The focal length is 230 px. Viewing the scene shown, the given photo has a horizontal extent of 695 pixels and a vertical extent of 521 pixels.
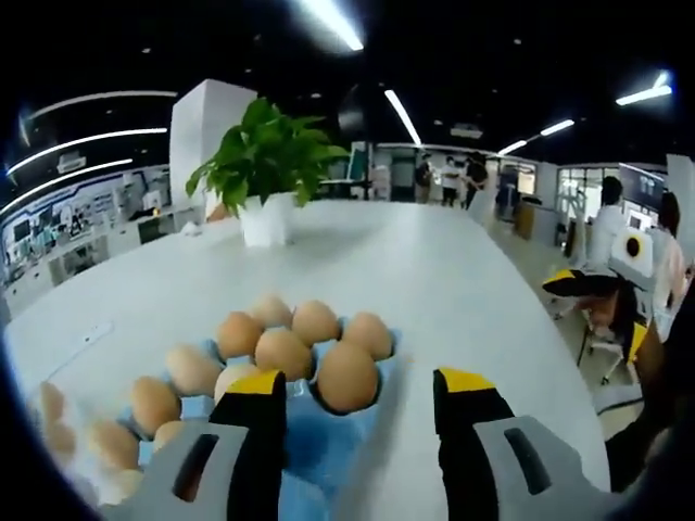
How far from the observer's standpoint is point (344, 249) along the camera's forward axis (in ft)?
1.70

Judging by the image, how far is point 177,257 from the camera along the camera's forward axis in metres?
0.47

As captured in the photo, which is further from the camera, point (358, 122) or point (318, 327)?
point (358, 122)

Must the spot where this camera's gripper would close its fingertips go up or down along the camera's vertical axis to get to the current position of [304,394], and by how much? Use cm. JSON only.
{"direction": "down", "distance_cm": 2.7}

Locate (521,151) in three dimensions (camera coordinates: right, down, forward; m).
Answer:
(4.614, -3.157, 4.549)

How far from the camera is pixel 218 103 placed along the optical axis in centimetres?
215.4

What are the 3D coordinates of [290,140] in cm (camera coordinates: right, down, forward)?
(-14.2, -27.6, 44.1)

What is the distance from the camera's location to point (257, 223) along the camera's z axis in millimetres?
519

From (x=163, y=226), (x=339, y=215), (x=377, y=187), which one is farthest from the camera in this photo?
(x=377, y=187)

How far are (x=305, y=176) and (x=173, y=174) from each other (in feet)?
11.72

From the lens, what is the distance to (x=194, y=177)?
0.47 meters

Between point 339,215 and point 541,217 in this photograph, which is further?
point 541,217

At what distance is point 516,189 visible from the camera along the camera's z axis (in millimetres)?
4996

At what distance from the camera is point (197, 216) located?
8.048 feet

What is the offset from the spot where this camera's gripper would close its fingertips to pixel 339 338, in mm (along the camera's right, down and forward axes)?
(-11, 10, 62)

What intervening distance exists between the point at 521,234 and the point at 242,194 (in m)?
5.42

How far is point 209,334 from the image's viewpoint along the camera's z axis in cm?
21.8

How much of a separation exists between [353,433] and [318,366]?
5.8cm

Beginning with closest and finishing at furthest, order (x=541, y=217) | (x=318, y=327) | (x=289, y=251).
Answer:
(x=318, y=327) → (x=289, y=251) → (x=541, y=217)

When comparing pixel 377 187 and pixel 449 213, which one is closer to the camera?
pixel 449 213

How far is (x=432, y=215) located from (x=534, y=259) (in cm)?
299.5

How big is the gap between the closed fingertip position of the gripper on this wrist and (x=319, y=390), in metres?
0.03

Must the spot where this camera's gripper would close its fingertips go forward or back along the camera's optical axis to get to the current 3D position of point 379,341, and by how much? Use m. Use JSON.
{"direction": "forward", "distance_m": 0.041}

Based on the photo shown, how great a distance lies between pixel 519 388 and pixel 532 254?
407.7 centimetres

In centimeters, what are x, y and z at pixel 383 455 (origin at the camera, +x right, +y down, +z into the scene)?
(1.9, 12.2, 11.1)

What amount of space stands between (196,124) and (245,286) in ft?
10.69

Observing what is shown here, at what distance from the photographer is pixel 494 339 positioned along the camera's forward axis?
21.5cm
